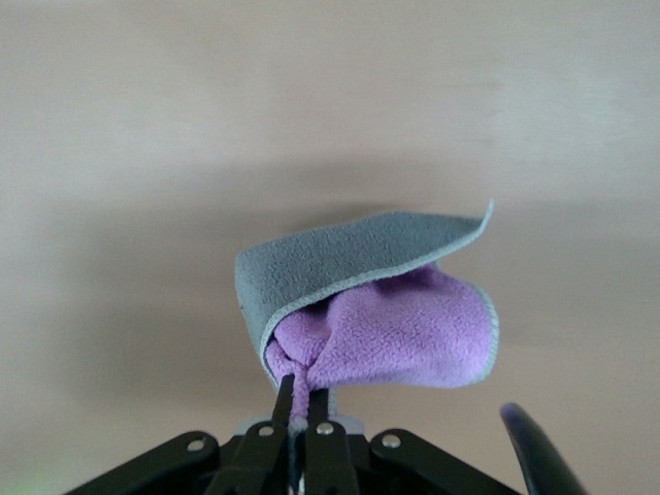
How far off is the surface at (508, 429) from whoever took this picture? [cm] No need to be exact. 13 cm
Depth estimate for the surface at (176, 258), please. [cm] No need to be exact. 45 cm
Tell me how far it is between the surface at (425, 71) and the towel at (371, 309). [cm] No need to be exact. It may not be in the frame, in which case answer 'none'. 27 cm
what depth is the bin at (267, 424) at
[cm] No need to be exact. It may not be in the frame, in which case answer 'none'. none
